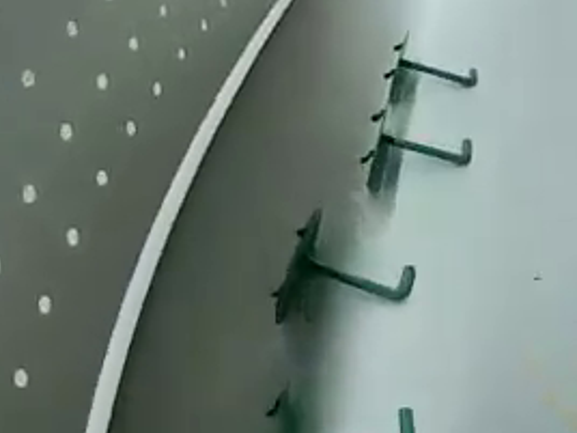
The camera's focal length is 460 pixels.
### So how far is the surface at (526, 33) from the surface at (326, 233)? Roughly is fine.
7 inches.

### which of the surface at (575, 328) and the surface at (326, 233) does the camera see from farther away
The surface at (326, 233).

### Give me the direct distance from the surface at (330, 328) to the surface at (575, 328). Roughly is fine.
4 inches.

### Find the depth of the surface at (392, 403). Roughly is fine.
5 inches.

### Let me know the depth of the surface at (526, 33). Roughly is fine.
9 inches.

### how far is the surface at (392, 403) from the surface at (468, 246) in real life
Roughly is fine.
3 inches.

### So how far away from us is the surface at (330, 328) in this picture? Roughly is fine.
6 inches.

